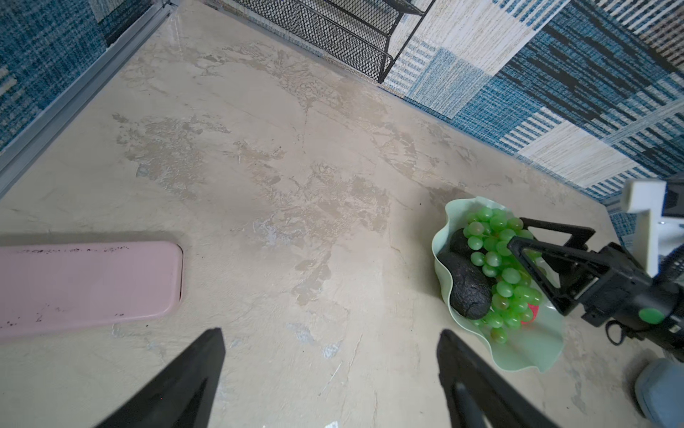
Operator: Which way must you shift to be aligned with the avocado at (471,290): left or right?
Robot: Right.
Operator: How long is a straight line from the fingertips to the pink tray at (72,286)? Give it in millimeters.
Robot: Roughly 243 millimetres.
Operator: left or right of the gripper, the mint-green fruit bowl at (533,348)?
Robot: Right.
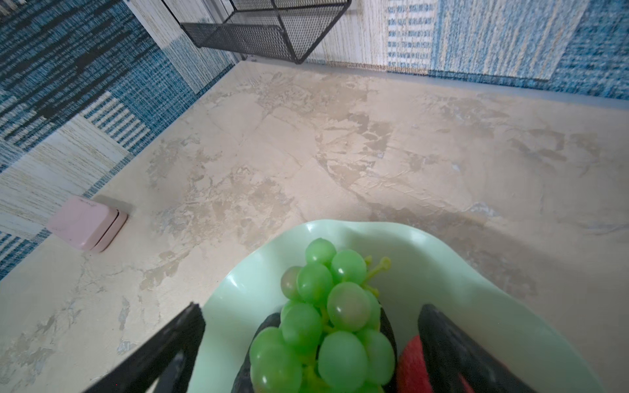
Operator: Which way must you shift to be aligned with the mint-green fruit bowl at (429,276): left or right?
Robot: Right.
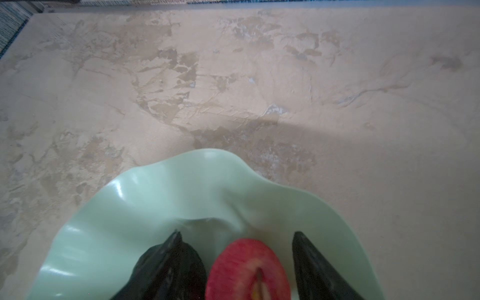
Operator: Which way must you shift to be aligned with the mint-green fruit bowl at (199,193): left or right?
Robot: Left.
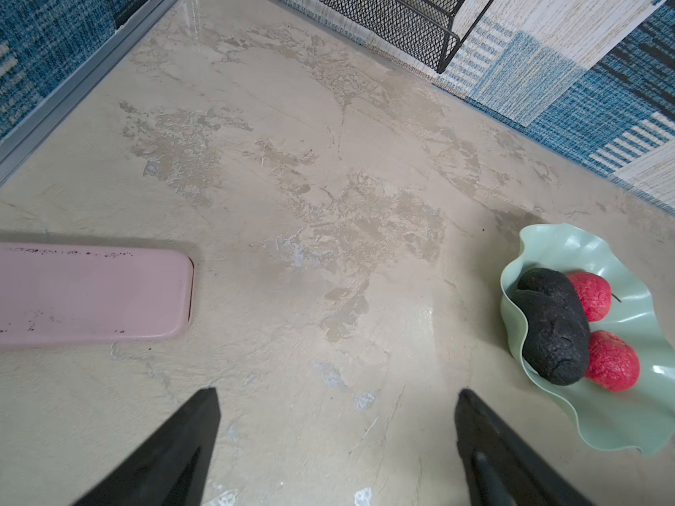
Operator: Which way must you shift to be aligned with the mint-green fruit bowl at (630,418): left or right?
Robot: Right.
